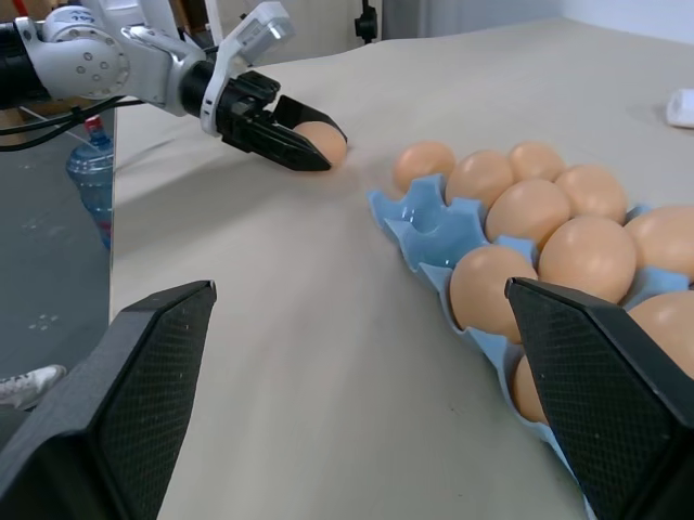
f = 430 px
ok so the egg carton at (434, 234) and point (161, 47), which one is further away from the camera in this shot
point (161, 47)
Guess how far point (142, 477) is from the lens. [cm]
6.4 centimeters
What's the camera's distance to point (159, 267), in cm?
30.4 centimeters
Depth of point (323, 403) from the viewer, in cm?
20.8 centimeters
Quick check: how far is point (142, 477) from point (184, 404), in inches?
0.7 inches
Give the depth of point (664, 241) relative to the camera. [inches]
8.6 inches
